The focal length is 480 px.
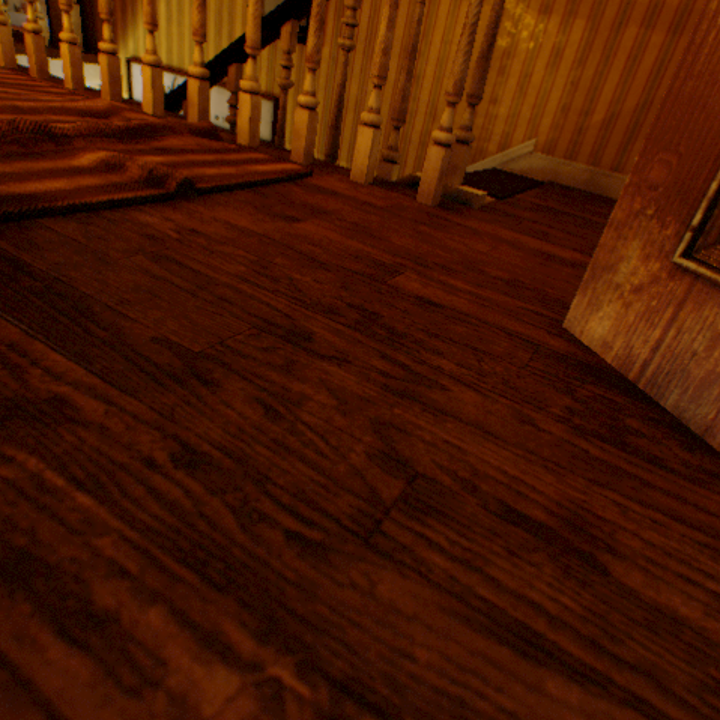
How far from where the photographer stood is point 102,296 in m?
0.89

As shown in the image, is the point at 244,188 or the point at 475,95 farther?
the point at 475,95

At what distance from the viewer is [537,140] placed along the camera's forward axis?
11.3 feet

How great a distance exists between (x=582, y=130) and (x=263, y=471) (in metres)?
3.59

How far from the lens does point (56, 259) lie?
0.98 m

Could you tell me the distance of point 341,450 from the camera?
65 centimetres

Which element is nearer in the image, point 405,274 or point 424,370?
point 424,370

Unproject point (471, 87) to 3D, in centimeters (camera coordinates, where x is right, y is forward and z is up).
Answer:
(48, 201, 115)

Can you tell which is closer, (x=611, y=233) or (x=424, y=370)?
(x=424, y=370)

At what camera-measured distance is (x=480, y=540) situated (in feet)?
1.84

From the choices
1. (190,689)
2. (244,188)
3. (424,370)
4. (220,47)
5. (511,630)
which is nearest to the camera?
(190,689)

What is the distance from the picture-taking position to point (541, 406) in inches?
32.8

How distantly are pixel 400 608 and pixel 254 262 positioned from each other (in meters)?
0.88

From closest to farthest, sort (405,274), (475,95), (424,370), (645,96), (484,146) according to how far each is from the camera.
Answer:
(424,370), (405,274), (475,95), (645,96), (484,146)

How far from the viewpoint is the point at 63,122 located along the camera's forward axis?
199cm

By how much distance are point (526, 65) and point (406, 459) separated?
3602 millimetres

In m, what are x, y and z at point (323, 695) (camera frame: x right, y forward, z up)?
(-0.03, 0.40, -0.27)

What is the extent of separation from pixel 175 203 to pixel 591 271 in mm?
1152

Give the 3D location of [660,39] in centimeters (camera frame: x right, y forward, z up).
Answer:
(185, 288, 197)

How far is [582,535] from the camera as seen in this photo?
59cm

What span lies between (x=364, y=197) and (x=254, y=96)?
2.86 feet

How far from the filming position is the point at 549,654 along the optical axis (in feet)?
1.50

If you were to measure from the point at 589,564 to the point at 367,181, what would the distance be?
6.35ft
